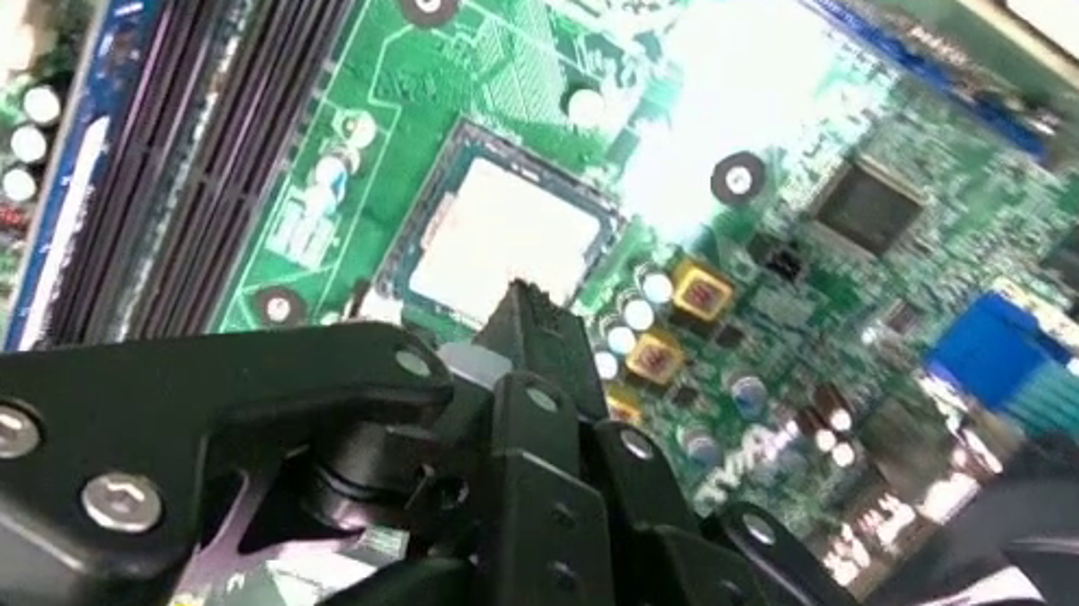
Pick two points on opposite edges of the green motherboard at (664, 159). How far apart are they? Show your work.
Actual span ≈ 15.5 cm
Endpoints: (345, 41), (995, 283)
Span in the image = √((995 − 345)² + (283 − 41)²) = 694 px
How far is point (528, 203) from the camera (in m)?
0.18
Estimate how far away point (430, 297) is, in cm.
19.5
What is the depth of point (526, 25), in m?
0.17
